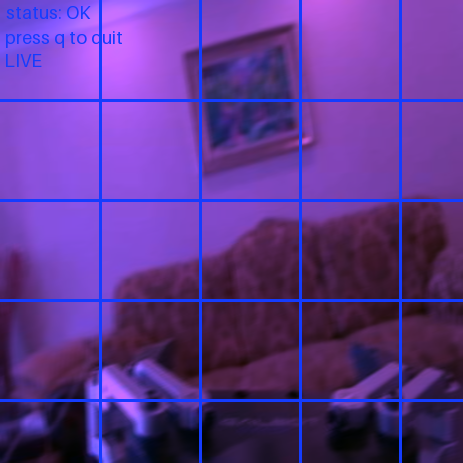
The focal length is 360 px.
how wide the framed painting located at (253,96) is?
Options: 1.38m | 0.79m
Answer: 0.79m
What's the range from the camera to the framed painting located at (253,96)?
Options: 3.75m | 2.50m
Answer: 2.50m
